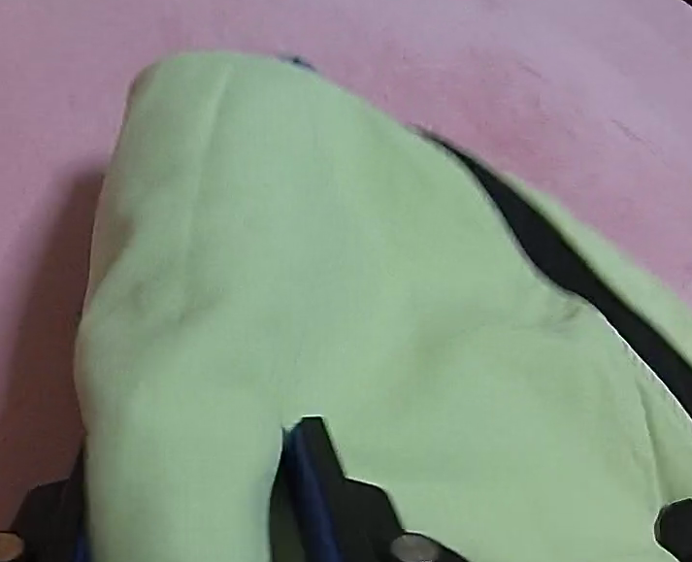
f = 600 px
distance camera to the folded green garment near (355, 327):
167 mm.
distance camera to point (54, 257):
247 mm.
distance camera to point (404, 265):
191 mm.
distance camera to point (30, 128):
276 mm.
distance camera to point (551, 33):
601 mm.
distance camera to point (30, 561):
68 mm.
